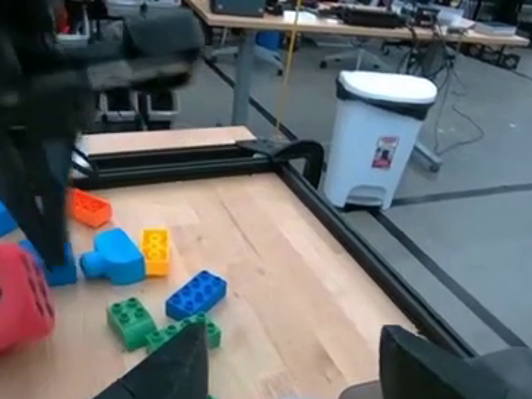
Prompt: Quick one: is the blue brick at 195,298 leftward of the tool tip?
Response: Yes

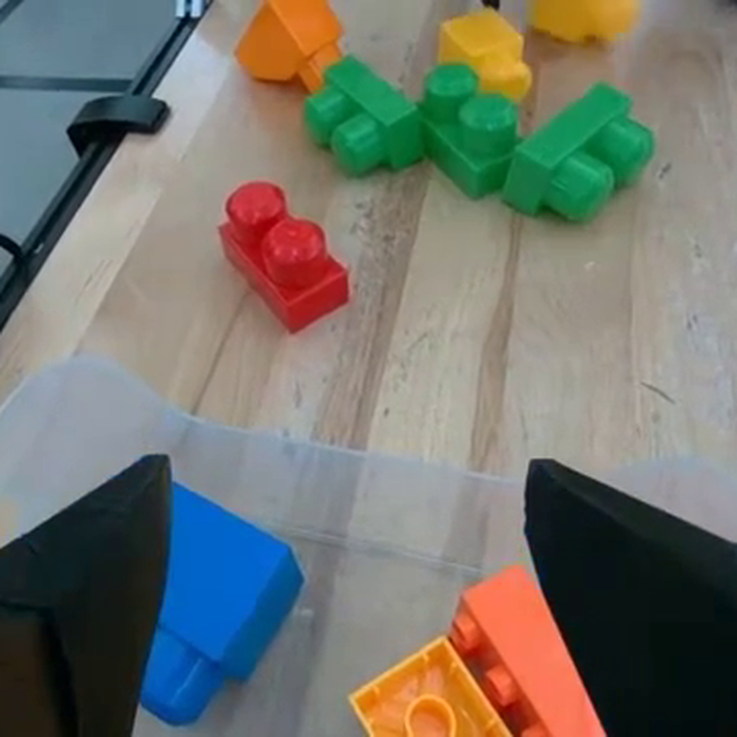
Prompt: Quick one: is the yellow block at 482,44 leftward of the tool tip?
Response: No

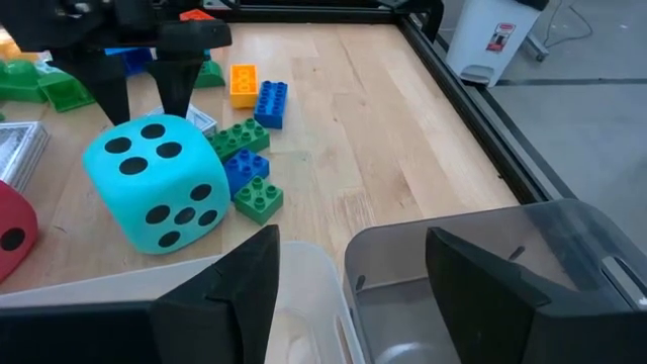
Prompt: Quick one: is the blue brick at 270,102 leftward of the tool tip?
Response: Yes

